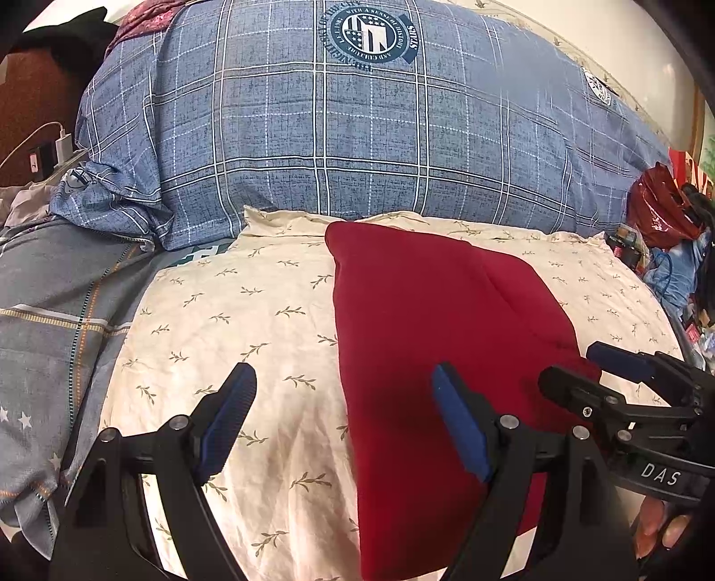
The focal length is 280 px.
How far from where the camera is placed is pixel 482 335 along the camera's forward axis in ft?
0.515

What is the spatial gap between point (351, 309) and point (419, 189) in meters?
0.284

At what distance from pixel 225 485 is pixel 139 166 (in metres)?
0.422

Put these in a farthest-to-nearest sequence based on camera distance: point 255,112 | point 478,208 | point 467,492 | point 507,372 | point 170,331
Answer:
1. point 478,208
2. point 255,112
3. point 170,331
4. point 507,372
5. point 467,492

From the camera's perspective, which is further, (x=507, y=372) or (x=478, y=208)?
(x=478, y=208)

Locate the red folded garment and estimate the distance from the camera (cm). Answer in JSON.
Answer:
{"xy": [447, 339], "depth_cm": 15.5}

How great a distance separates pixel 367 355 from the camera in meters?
0.150

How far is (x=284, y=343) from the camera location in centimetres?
22.3

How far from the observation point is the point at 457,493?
96mm

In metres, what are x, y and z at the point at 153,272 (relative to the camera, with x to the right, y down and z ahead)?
(-0.275, -0.027, 0.329)

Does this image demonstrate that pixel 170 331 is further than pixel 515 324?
Yes

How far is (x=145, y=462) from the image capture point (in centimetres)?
5.4

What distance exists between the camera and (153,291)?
0.928 ft

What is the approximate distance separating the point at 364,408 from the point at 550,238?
0.490 meters

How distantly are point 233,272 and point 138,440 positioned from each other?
250mm

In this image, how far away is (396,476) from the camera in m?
0.108

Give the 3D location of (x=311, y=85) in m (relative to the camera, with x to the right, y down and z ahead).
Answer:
(-0.046, -0.291, 0.306)

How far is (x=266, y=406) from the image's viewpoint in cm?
17.9
